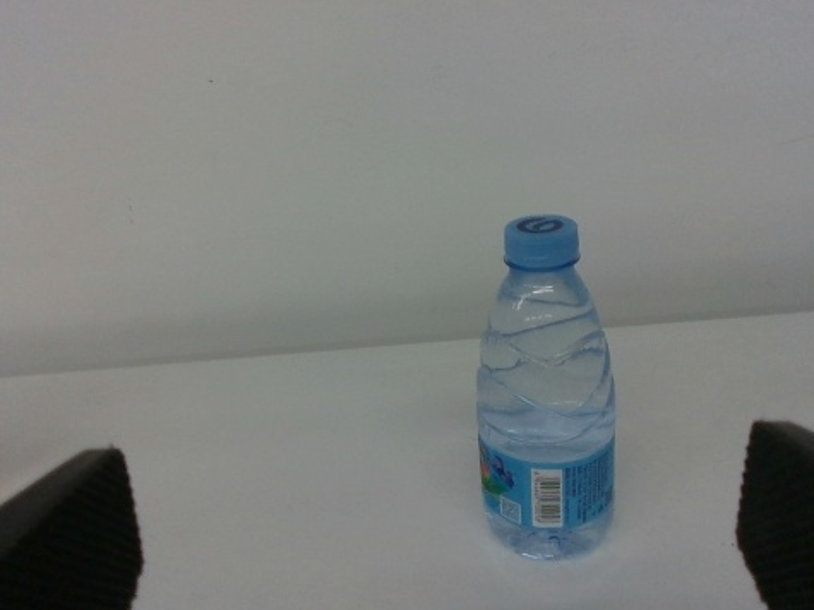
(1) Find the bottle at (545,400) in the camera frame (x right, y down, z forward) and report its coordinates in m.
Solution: (0.063, 0.040, 0.331)
